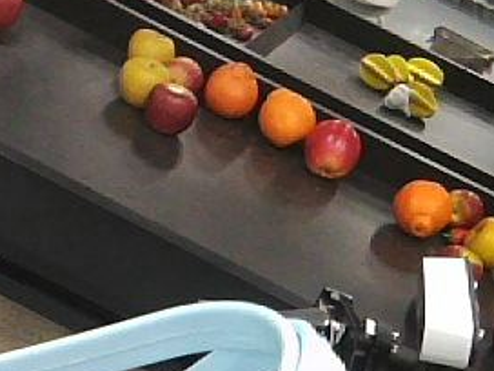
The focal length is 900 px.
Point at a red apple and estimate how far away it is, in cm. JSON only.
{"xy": [169, 111], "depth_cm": 105.3}
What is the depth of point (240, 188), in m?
1.054
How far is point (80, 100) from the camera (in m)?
1.063
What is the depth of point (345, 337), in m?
0.446
